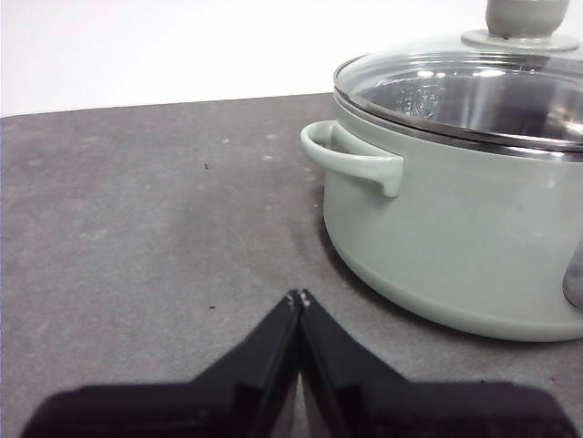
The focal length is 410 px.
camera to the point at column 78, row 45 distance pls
64.1 cm
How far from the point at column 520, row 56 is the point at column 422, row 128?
10.5 cm
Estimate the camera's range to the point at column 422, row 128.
21.1 cm
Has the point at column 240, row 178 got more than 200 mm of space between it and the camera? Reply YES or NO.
YES
